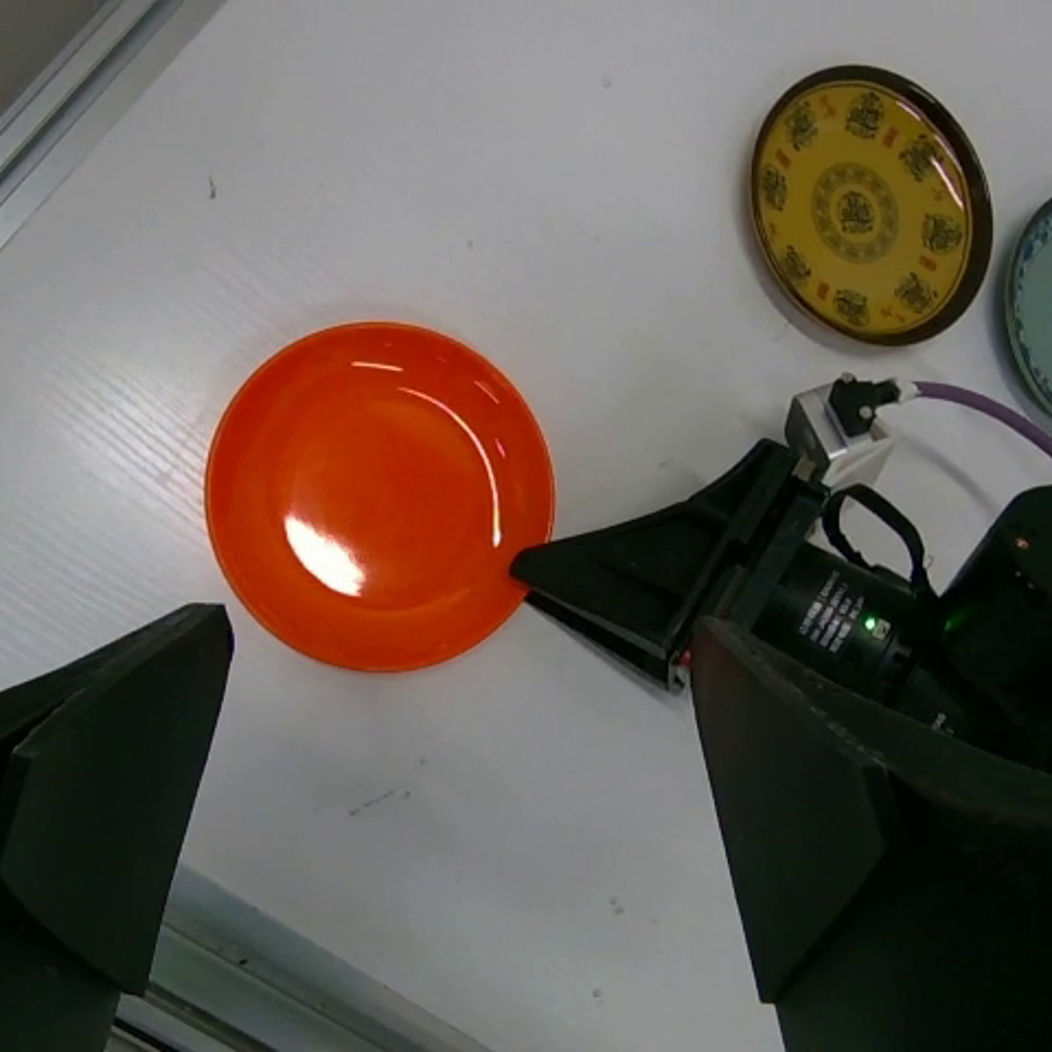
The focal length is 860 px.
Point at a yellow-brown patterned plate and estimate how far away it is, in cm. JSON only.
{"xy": [871, 198], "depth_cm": 46.2}
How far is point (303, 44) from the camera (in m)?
0.387
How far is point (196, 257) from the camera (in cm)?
36.9
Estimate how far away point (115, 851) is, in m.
0.107
